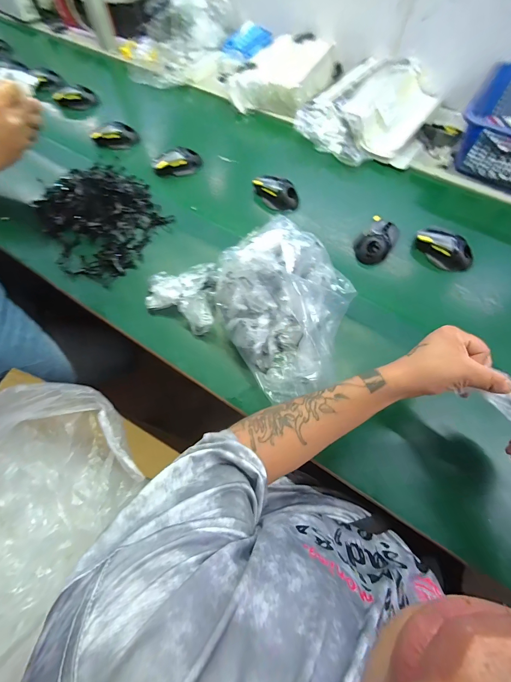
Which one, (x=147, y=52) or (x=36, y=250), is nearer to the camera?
(x=36, y=250)

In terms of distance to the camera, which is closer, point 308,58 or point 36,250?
point 36,250

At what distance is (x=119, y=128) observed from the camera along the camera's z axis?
0.752 metres

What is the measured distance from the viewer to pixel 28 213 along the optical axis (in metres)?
0.701

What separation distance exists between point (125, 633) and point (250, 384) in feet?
1.269

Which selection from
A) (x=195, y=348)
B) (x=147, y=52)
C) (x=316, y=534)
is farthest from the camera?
(x=147, y=52)

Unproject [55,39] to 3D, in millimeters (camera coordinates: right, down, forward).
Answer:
(-659, -996, 1011)

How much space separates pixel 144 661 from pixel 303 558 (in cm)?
13.8

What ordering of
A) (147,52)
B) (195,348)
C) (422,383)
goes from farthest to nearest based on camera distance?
(147,52), (195,348), (422,383)

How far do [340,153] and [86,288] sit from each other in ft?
2.067

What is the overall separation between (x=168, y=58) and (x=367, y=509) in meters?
1.192

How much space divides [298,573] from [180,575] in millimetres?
93

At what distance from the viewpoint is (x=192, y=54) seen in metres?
0.848

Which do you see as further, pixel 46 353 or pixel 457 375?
pixel 46 353

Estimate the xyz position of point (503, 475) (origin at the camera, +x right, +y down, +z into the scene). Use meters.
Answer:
(0.363, 0.197, 0.449)

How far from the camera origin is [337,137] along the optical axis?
716mm

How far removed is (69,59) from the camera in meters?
1.049

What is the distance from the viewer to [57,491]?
52.5 centimetres

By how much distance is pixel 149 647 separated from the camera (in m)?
0.141

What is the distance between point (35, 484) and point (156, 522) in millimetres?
473

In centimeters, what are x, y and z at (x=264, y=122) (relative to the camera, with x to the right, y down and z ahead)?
(2.4, -58.5, 81.9)

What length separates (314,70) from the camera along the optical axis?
2.633 feet

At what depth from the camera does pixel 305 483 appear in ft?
1.730
